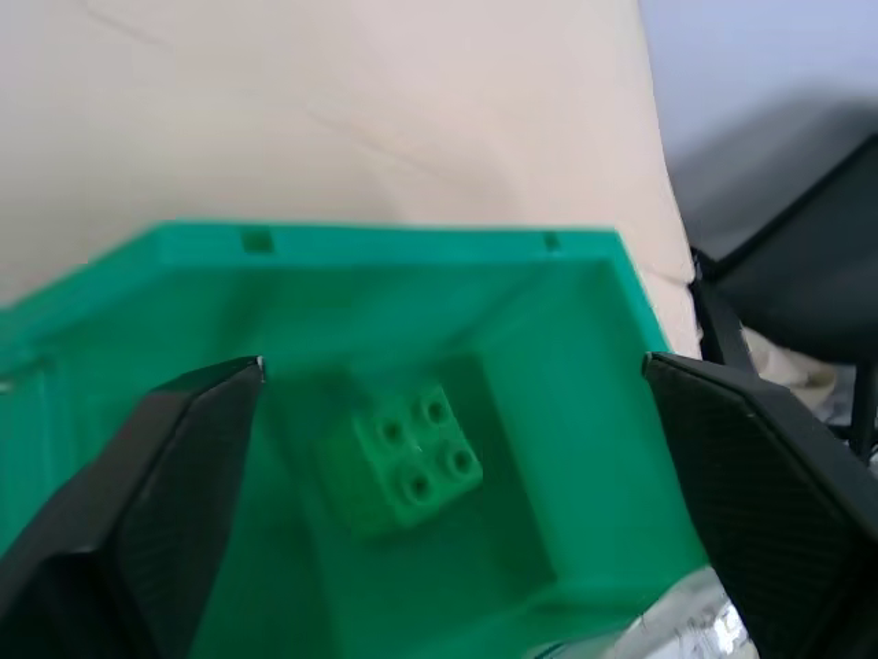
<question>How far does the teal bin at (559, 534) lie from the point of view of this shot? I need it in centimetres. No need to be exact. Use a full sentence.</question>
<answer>The z-distance from the camera to the teal bin at (559, 534) is 22 centimetres.</answer>
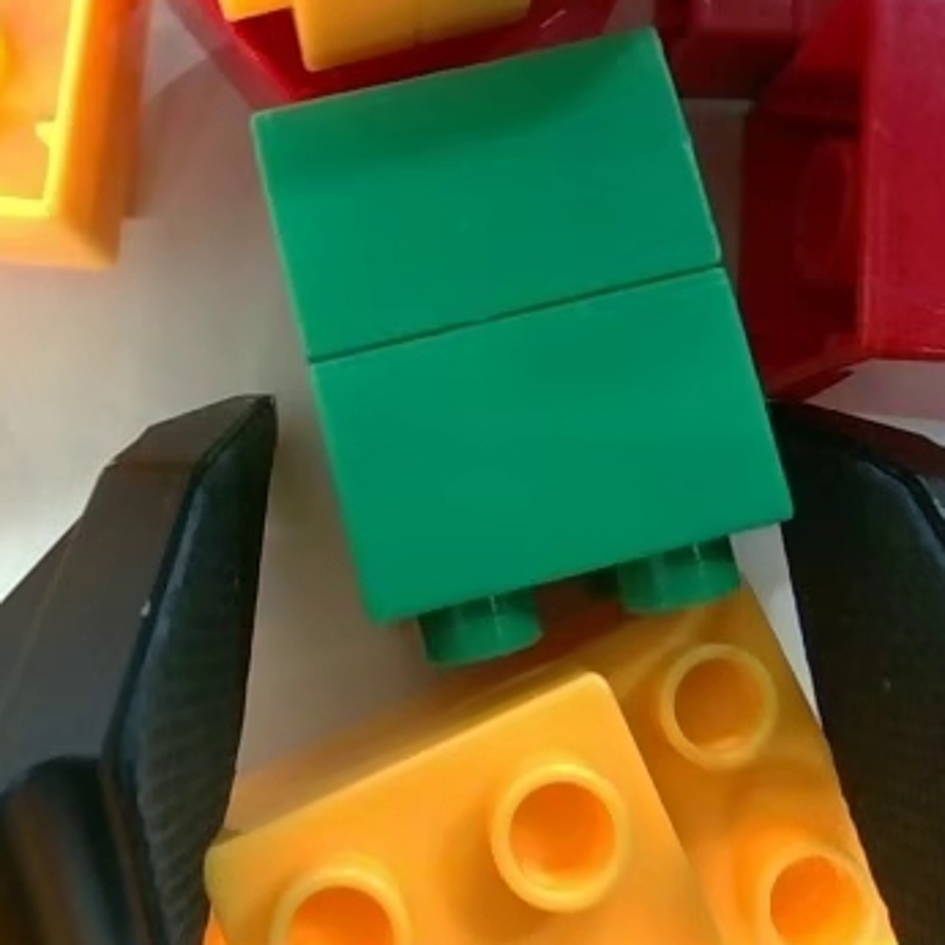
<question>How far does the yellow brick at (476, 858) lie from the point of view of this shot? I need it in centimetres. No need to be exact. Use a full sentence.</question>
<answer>The z-distance from the camera to the yellow brick at (476, 858) is 8 centimetres.</answer>
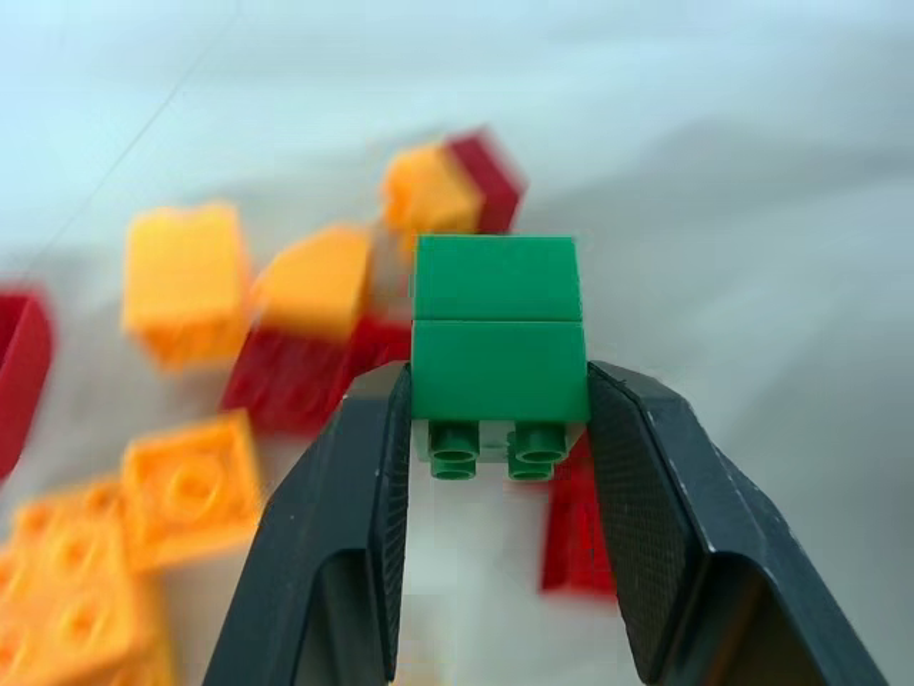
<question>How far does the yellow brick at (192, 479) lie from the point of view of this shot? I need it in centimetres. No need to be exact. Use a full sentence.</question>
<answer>The z-distance from the camera to the yellow brick at (192, 479) is 14 centimetres.</answer>
